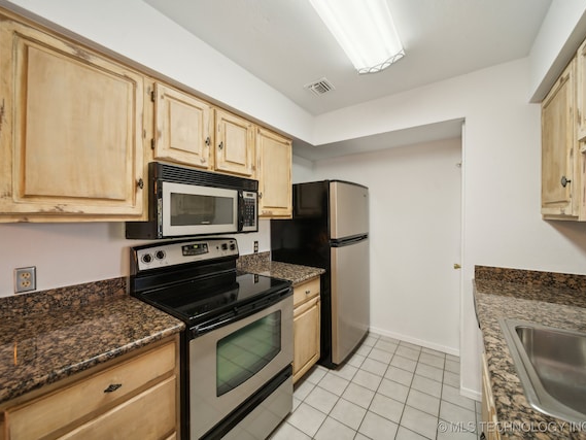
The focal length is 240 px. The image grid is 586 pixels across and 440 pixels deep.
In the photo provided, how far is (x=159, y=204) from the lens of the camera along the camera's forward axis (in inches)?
49.2

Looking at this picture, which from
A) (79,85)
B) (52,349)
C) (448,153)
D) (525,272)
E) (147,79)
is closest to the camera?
(52,349)

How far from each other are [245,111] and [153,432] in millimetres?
1894

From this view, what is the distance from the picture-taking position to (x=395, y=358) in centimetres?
234

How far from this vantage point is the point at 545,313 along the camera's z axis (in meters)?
1.18

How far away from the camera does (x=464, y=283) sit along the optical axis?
5.93 ft

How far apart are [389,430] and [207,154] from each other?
218 cm

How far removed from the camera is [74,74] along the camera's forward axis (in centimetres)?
108

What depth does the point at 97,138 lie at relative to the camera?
3.72 feet

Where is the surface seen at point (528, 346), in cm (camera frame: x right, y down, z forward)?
(105, 57, 106)

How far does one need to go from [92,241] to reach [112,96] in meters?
0.80

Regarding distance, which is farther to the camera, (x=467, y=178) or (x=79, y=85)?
(x=467, y=178)

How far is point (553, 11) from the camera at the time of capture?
118cm

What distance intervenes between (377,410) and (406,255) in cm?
149

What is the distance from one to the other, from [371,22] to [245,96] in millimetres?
941

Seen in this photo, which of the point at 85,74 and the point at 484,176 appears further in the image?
the point at 484,176

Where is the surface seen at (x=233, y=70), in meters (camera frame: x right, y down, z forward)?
(-0.43, -1.07, 1.71)

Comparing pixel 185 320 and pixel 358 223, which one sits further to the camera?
pixel 358 223

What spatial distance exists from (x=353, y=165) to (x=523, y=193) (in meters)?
1.62

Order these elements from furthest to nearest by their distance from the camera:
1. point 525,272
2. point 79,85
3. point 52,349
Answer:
point 525,272, point 79,85, point 52,349

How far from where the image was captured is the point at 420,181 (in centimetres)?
252

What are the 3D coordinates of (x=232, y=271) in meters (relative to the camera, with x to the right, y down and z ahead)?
(-0.50, 0.42, 1.96)

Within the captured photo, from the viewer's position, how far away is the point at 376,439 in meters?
1.49
